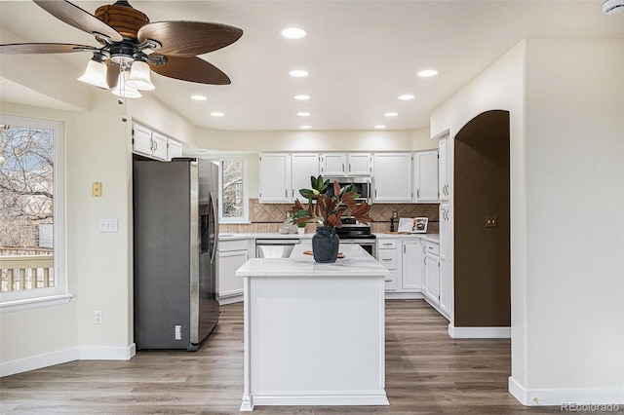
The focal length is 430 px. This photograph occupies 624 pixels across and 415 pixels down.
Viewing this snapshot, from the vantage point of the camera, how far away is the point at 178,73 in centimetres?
225

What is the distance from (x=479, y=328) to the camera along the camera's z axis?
13.8ft

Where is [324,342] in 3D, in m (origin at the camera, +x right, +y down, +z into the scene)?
(0.08, 0.85, 2.72)

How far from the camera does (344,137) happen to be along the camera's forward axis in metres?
6.06

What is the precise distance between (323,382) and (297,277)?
686 millimetres

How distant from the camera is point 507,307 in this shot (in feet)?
13.8

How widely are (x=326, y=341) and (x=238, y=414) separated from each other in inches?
27.0

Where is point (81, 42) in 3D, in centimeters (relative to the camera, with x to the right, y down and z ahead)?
(-146, -105, 274)

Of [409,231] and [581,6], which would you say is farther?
[409,231]

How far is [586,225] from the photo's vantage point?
2.73 meters

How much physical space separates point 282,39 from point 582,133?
1.99 m

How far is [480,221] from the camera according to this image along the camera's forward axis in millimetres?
4156

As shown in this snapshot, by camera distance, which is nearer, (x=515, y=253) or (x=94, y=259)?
(x=515, y=253)

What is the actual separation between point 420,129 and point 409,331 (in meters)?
2.87

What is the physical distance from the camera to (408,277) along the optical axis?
5785 millimetres

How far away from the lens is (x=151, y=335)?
3814 millimetres

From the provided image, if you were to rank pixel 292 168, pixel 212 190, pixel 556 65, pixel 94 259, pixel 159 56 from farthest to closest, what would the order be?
1. pixel 292 168
2. pixel 212 190
3. pixel 94 259
4. pixel 556 65
5. pixel 159 56

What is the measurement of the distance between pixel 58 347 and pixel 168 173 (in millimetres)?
1675

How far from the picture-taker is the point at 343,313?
2721 millimetres

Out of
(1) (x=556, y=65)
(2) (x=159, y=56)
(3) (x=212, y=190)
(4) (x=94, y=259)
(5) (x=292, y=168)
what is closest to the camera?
(2) (x=159, y=56)

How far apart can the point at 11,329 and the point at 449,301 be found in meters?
3.88

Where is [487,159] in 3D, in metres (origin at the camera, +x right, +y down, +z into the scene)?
(1.70, -0.47, 4.16)
